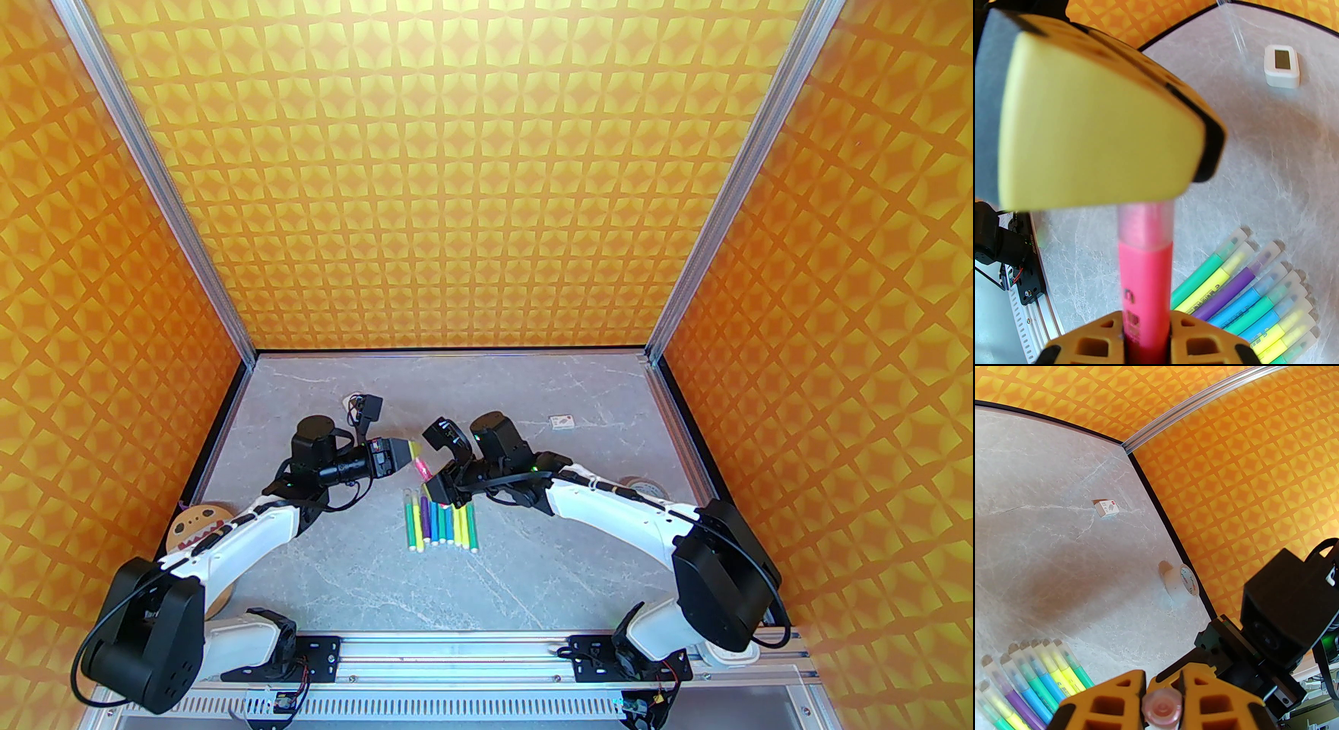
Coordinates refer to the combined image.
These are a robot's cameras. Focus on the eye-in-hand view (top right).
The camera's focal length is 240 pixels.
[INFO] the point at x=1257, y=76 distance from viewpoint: 12.7 in
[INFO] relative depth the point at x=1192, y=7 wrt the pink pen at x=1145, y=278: 18.5 in
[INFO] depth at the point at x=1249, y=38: 14.9 in
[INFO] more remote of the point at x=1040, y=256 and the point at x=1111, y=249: The point at x=1040, y=256
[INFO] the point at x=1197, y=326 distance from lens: 2.8 in
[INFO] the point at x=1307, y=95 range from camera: 10.6 in
